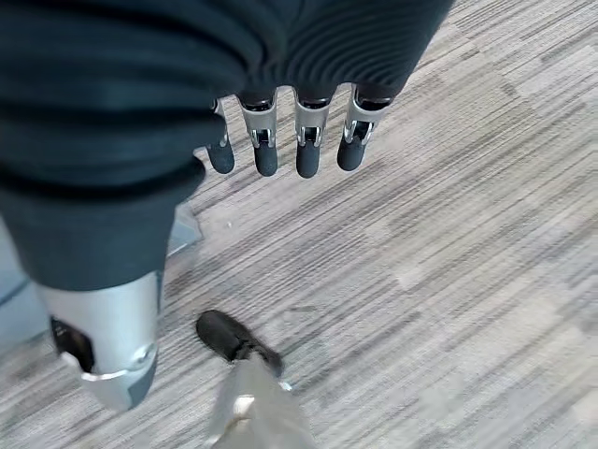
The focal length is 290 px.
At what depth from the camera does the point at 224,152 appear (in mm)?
169

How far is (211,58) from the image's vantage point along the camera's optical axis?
0.201 ft

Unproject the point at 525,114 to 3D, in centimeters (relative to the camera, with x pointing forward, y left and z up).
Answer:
(60.4, -49.3, 25.7)

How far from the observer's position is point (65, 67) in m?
0.04

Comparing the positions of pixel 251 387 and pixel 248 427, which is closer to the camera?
pixel 248 427

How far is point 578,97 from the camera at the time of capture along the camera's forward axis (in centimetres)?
60.4

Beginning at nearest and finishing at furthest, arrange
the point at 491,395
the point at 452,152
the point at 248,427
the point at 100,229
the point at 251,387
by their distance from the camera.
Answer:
1. the point at 100,229
2. the point at 248,427
3. the point at 251,387
4. the point at 491,395
5. the point at 452,152

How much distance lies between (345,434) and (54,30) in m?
0.60

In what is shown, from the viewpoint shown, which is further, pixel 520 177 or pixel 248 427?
pixel 520 177

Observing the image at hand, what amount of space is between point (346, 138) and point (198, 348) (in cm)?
49.3

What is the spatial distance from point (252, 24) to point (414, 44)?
0.174ft

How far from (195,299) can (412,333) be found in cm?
40.3

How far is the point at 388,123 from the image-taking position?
0.62 meters

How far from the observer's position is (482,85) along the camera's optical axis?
2.044ft

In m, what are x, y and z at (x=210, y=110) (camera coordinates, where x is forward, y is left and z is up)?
(0.072, 0.018, 0.031)

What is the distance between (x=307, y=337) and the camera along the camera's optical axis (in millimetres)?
536

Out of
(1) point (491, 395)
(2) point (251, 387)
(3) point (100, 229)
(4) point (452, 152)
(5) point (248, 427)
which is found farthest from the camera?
(4) point (452, 152)

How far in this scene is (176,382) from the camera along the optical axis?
52.8 centimetres

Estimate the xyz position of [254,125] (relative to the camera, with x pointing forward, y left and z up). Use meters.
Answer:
(0.166, 0.018, 0.064)

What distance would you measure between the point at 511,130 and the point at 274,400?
67.5 cm

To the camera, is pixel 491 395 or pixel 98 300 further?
pixel 491 395

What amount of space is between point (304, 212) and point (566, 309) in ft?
1.65

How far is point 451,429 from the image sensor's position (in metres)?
0.49
